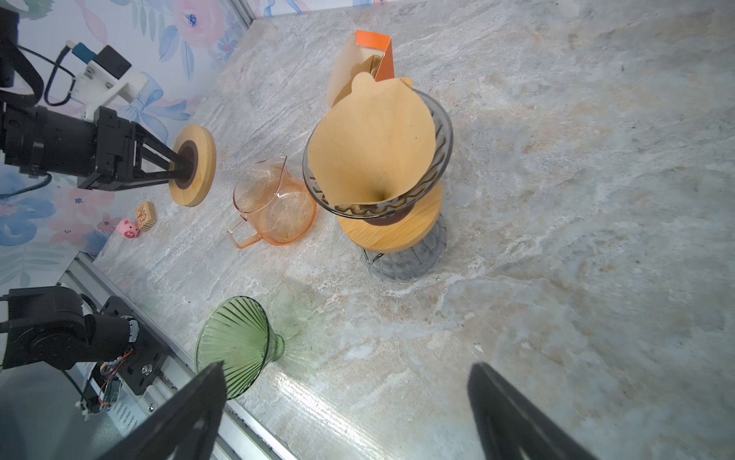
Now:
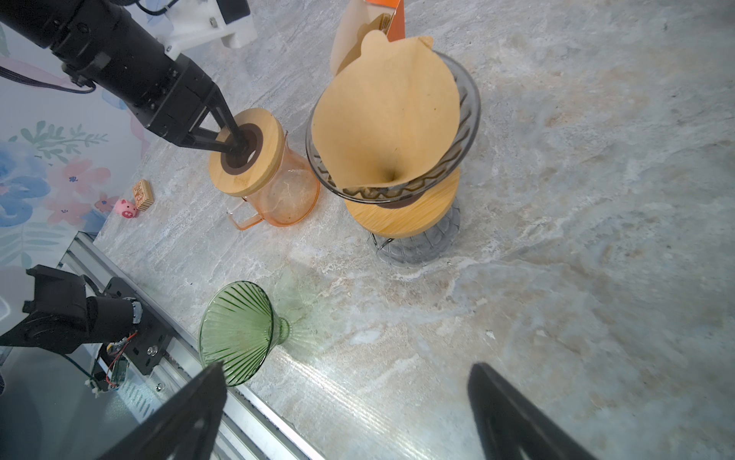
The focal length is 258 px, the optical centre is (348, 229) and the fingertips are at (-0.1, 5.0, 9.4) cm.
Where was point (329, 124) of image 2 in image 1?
[324, 150]
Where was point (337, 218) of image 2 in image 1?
[333, 237]
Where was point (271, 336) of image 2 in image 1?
[266, 351]
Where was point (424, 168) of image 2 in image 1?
[406, 187]
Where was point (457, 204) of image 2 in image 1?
[443, 223]
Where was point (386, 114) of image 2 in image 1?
[374, 141]
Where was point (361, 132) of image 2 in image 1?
[353, 157]
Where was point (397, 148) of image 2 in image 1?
[385, 171]
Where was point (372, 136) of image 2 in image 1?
[362, 161]
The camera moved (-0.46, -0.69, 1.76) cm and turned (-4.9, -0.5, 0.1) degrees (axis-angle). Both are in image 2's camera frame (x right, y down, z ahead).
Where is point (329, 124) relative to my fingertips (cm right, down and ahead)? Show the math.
In image 1: (324, 150)
Lens distortion: small
With the camera's turn undone = (324, 150) rotated by (4.9, 0.5, -0.1) degrees = (325, 125)
Shift in x = 325 - 329 = -4 px, too small to triangulate
Depth ~ 18.3 cm
Right of the camera ~ -1.3 cm
Down from the camera ~ -7.0 cm
Offset = (right, down, depth) - fingertips = (-1.3, -7.0, 18.3) - (-0.1, 5.0, 9.4) = (-1.2, -12.0, 8.9) cm
Between the fingers? no
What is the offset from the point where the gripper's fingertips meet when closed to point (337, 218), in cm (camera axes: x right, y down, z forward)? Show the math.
In image 1: (333, 237)
Lens distortion: small
With the camera's turn undone = (333, 237) rotated by (4.9, 0.5, -0.1) degrees = (335, 215)
Shift in y = 215 - 218 = -3 px, too small to triangulate
Depth ~ 35.5 cm
Right of the camera = (x - centre x) * depth / focal length = (337 - 348) * 35.5 / 258 = -1.5 cm
Down from the camera = (y - centre y) * depth / focal length = (218 - 229) * 35.5 / 258 = -1.5 cm
Offset = (right, down, depth) - fingertips = (-1.5, -1.5, 35.5) - (-0.1, 5.0, 9.4) = (-1.4, -6.5, 26.1) cm
Between the fingers? no
